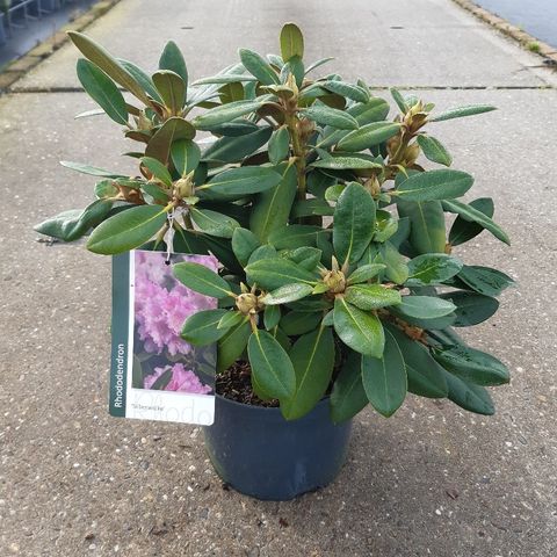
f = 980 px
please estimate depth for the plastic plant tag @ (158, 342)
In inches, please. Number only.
40.6
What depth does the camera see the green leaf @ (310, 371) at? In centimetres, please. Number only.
105.1
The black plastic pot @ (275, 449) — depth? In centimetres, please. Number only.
120.2
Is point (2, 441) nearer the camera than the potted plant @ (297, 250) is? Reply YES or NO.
NO
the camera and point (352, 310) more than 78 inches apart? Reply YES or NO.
NO
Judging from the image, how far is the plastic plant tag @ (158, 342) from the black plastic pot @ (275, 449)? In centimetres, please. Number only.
25.3
